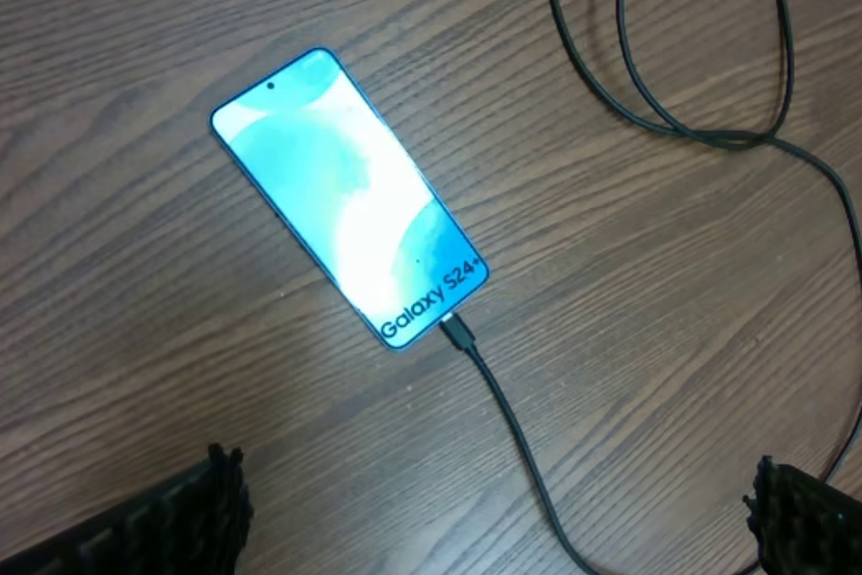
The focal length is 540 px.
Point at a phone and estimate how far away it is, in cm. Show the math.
Pixel: (347, 194)
Edges: (264, 80), (444, 318)
Size in the image = sqrt((444 - 264)^2 + (318 - 80)^2) = 298 px
Physical size: about 15.6 cm
Depth = focal length * physical size / size in the image = 540 * 15.6 / 298 = 28.3 cm
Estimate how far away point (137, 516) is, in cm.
6.9
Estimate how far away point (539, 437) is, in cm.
34.2
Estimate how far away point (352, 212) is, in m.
0.292
